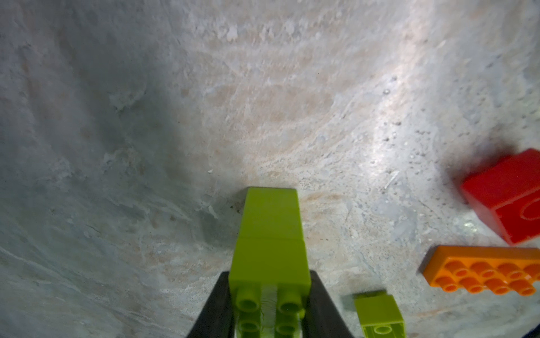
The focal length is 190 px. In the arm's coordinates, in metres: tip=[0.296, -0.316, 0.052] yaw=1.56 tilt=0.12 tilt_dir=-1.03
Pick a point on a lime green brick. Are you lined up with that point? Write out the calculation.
Lime green brick: at (270, 260)
Spot straight below the gripper: (266, 279)
Offset right in the picture ≈ 0.003 m
Offset up in the picture ≈ 0.024 m
Picture right, in the arm's axes = (cos(yaw), sin(yaw)) = (cos(1.56), sin(1.56)) = (0.011, 1.000)
Picture up, in the arm's axes = (-sin(yaw), cos(yaw)) = (-1.000, 0.011)
Move = offset right · picture right + offset up · picture up = 0.003 · (0.011, 1.000) + 0.024 · (-1.000, 0.011) = (-0.024, 0.003) m
New position = tip + move = (0.296, -0.316) + (-0.024, 0.003) = (0.272, -0.313) m
Length of the move = √((-0.024)² + 0.003²) = 0.024 m
Lined up (within 0.02 m)? 0.024 ≥ 0.02, so no
